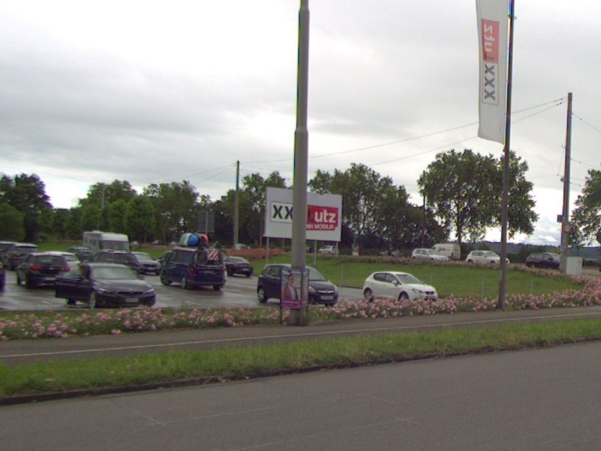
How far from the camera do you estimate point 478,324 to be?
15961 millimetres

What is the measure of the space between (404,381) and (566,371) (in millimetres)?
2663

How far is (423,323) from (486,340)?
10.9ft

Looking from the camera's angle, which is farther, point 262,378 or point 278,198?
point 278,198

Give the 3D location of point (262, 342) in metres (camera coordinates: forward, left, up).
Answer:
(11.39, 0.61, -1.89)

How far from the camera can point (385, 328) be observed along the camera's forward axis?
15045mm

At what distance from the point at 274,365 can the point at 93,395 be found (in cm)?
262

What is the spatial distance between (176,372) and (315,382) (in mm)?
1880

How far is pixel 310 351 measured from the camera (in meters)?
10.9

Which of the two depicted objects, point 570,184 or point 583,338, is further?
point 570,184

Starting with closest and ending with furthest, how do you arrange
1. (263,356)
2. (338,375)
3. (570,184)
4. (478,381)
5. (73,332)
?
(478,381) → (338,375) → (263,356) → (73,332) → (570,184)

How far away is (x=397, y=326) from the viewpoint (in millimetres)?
15296

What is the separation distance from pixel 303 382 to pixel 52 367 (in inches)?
127

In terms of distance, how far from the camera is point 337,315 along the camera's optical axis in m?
17.1

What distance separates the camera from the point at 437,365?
415 inches

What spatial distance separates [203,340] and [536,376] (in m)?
6.36

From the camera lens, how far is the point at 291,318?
15.7 meters

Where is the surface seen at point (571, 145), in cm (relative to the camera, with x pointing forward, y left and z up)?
(4322, -1808, 522)

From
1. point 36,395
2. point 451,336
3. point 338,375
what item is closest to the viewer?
point 36,395

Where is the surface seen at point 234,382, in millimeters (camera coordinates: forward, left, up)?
(9247, 867, -2041)

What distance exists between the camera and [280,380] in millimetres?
9336

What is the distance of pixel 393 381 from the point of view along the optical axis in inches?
357

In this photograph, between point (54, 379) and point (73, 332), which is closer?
point (54, 379)
